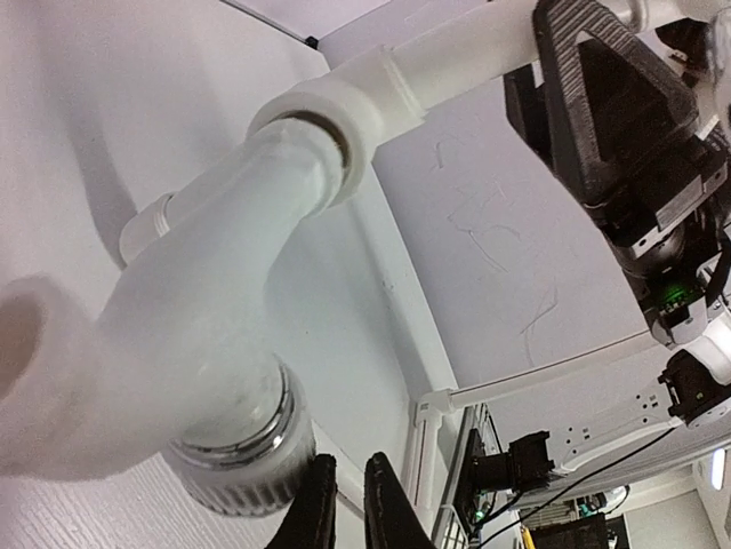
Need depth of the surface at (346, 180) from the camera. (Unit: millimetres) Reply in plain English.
Close to 109 millimetres.
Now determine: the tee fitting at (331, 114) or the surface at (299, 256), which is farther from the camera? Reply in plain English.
I think the surface at (299, 256).
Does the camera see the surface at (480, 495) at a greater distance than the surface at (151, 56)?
Yes
